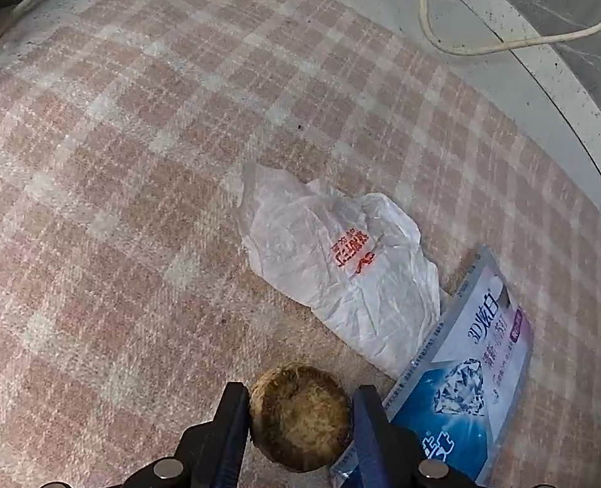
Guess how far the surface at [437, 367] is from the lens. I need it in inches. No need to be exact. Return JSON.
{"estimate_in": 6}
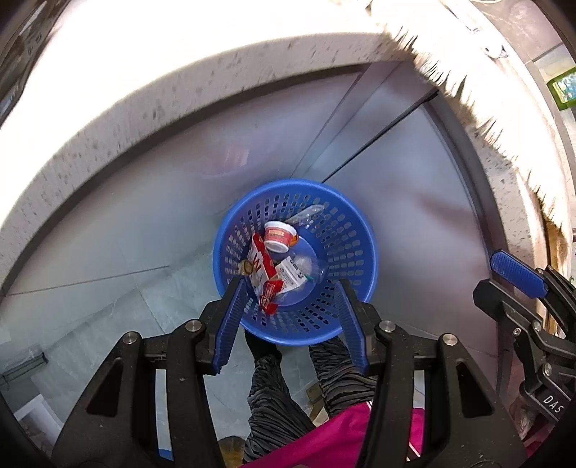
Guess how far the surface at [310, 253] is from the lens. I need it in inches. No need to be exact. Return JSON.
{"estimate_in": 21}
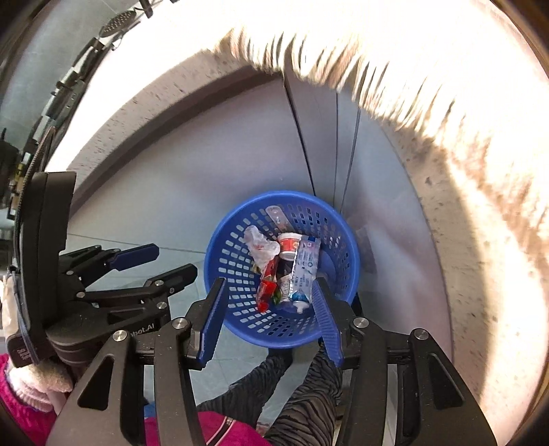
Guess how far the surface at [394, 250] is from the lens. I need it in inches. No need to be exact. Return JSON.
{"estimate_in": 7}
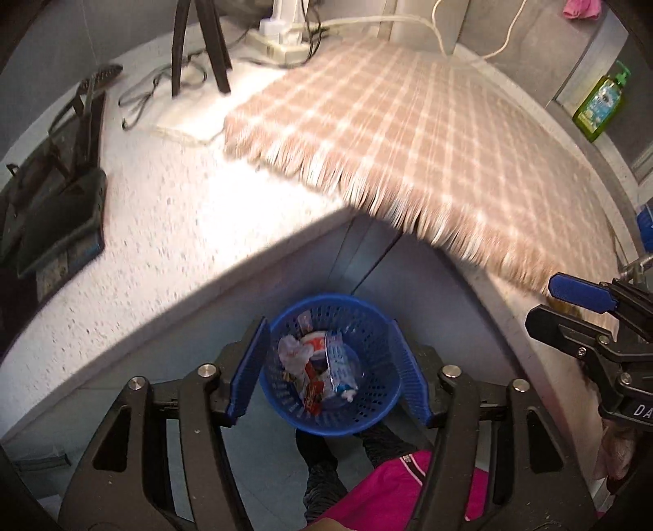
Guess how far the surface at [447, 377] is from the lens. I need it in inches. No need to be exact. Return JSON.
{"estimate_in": 3}
